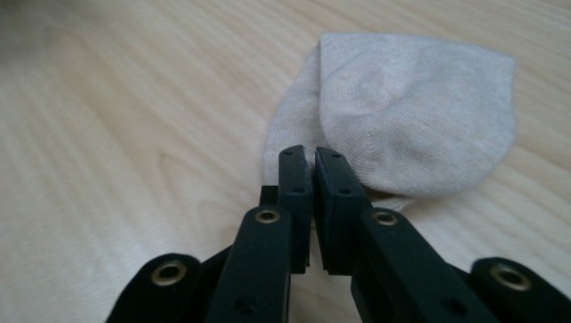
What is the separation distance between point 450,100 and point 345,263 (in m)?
0.059

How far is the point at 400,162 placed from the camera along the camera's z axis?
0.090 metres

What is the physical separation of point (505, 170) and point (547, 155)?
20mm

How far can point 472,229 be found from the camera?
108mm

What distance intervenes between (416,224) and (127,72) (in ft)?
0.513

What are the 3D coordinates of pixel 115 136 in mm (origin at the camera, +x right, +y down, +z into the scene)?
(-78, -11, 135)

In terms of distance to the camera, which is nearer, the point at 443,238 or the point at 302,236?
the point at 302,236

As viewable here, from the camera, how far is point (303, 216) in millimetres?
74

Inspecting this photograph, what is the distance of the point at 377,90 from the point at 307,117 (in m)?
0.026

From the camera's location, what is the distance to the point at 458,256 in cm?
10.3

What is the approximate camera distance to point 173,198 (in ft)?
0.386

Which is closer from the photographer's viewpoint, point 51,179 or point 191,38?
point 51,179

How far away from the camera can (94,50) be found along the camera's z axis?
0.535 ft

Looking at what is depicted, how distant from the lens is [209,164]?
0.411 feet

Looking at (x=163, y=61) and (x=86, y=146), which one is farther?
(x=163, y=61)

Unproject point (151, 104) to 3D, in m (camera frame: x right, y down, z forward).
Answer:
(-0.065, -0.028, 0.143)

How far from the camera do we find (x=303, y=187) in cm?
7.6

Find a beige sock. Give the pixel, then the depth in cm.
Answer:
(406, 121), 8.8 cm
